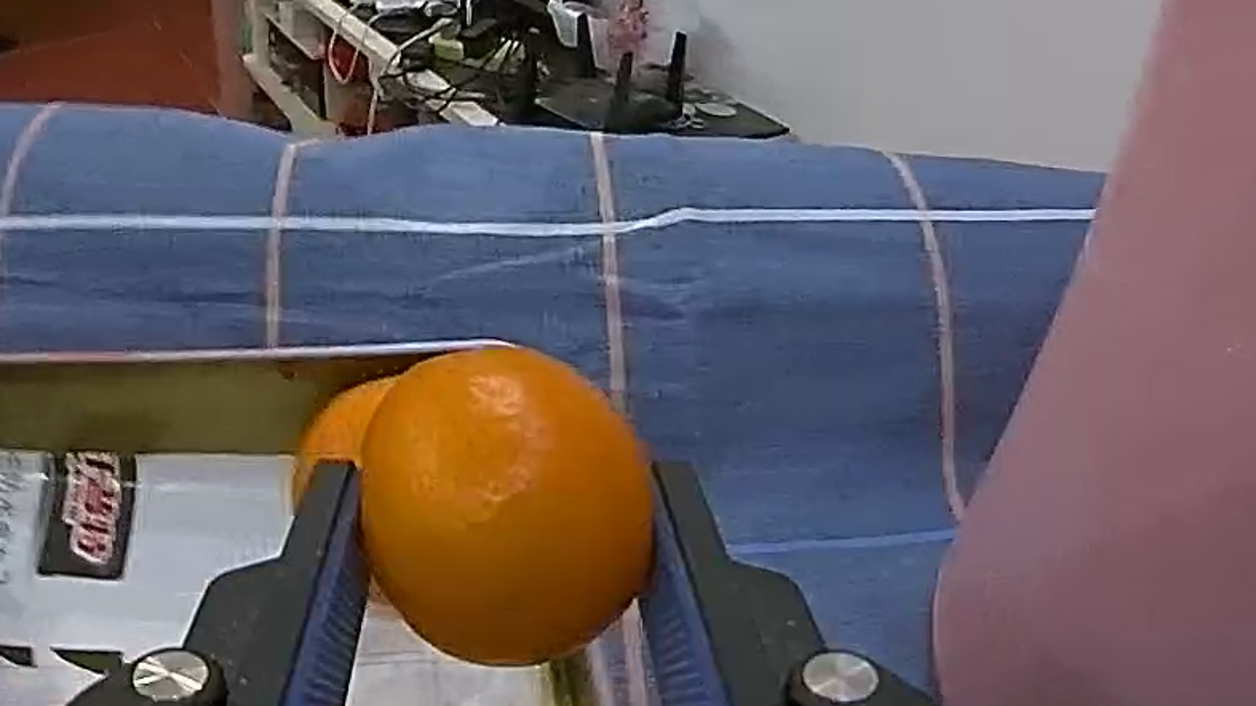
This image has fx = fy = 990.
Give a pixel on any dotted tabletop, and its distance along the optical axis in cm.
Not in view
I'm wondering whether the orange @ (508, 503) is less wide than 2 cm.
No
